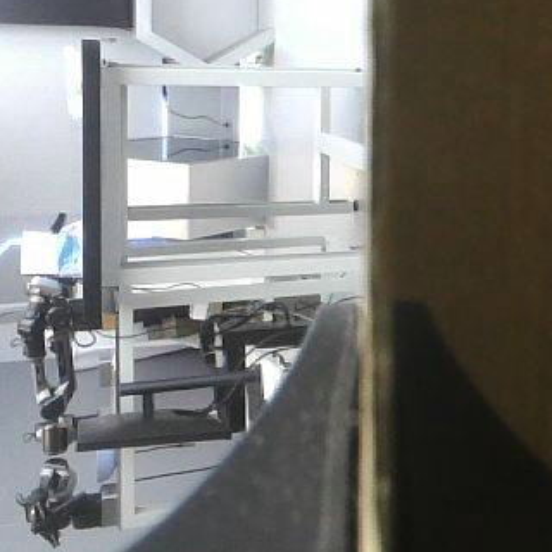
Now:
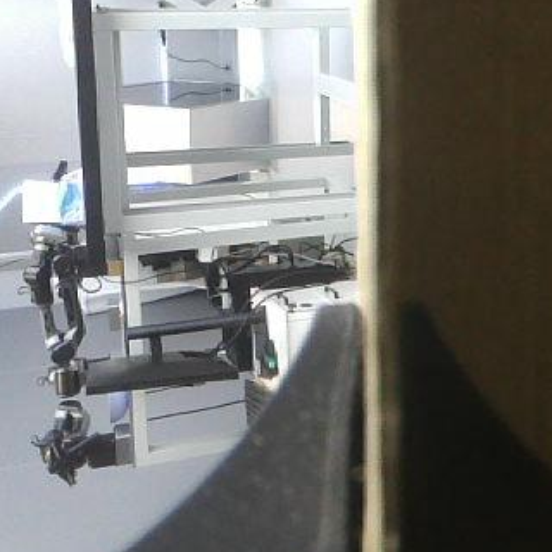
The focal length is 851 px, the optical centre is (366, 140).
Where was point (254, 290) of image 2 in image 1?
[249, 348]
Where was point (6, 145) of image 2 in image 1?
[3, 197]
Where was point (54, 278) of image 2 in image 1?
[48, 331]
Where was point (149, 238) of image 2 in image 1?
[145, 293]
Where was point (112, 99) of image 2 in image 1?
[117, 151]
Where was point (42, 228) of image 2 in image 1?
[38, 280]
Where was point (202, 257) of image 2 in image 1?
[195, 314]
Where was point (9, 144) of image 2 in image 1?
[7, 195]
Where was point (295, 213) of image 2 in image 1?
[292, 270]
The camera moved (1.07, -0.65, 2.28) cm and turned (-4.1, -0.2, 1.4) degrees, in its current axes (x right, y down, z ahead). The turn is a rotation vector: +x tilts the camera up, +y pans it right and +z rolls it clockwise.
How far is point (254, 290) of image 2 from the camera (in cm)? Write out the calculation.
Same point in image 1: (249, 348)
Lens distortion: small
Without the rotation = (249, 348) rotated by (4.1, 0.2, -1.4) degrees = (258, 287)
Disparity in x = 258 - 254 = 4 px, too small to triangulate
Depth by eye ≈ 273.0 cm
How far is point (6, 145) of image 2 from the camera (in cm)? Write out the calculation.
Same point in image 1: (3, 197)
Lens distortion: small
Without the rotation = (3, 197) rotated by (4.1, 0.2, -1.4) degrees = (8, 145)
Disparity in x = 8 - 6 = 2 px, too small to triangulate
Depth by eye ≈ 515.1 cm
